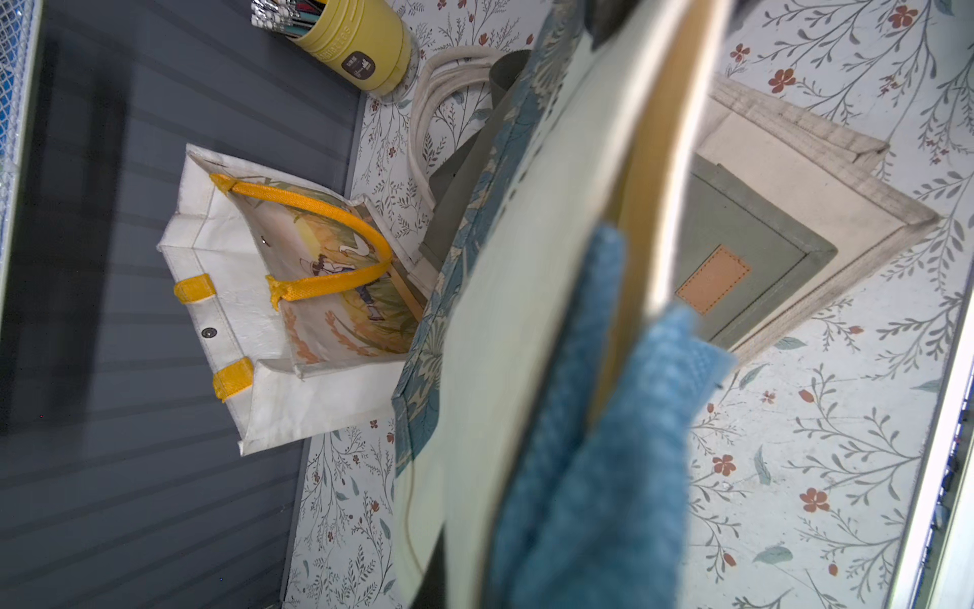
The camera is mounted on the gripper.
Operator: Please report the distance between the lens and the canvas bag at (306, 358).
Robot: Roughly 28.3 centimetres.
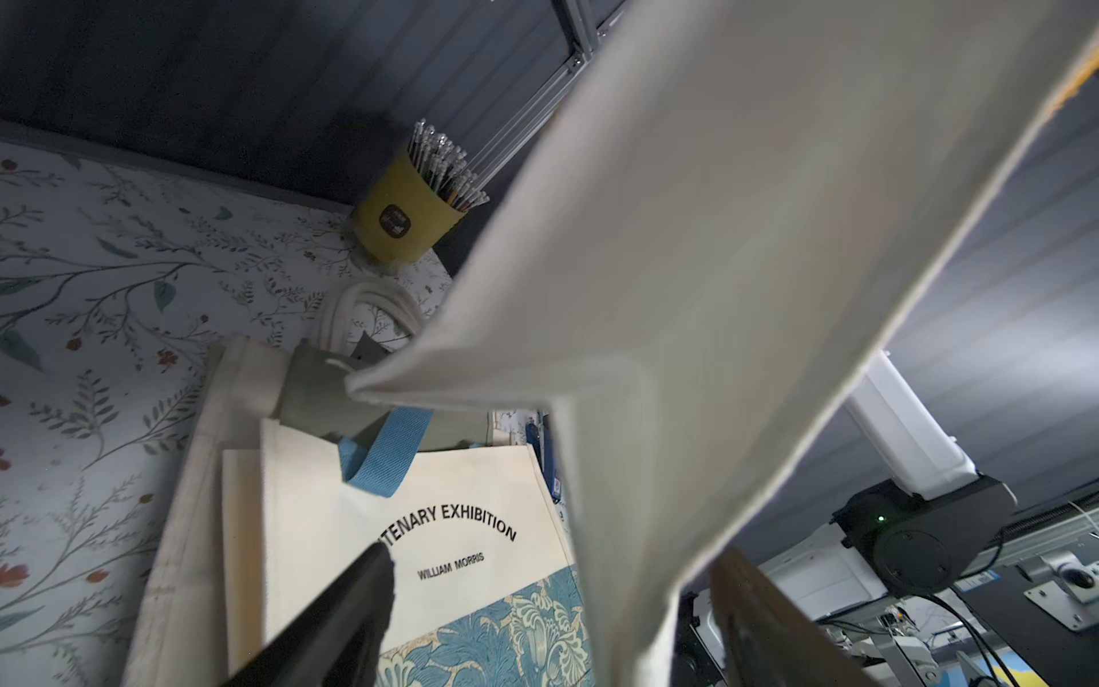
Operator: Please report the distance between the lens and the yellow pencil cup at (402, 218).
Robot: Roughly 52.1 centimetres.
